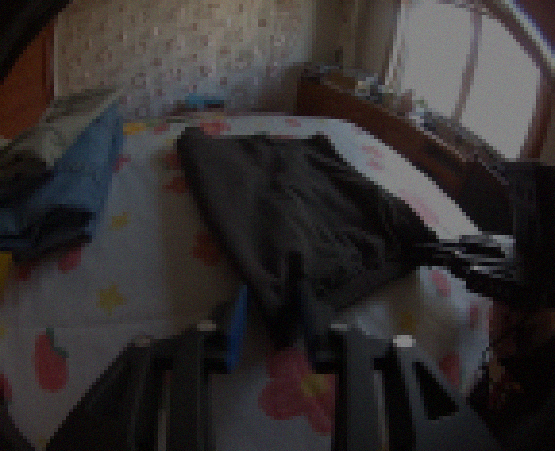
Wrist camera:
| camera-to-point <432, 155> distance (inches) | 36.4 |
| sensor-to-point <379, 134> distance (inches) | 46.6 |
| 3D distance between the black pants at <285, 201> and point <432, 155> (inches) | 49.3 |
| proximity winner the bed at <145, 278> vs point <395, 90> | bed at <145, 278> |
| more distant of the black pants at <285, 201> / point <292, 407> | black pants at <285, 201> |
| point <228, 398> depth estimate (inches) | 3.3 |
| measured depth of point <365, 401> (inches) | 1.6 |
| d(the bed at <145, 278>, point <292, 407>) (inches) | 4.7 |
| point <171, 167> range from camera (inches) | 8.4 |
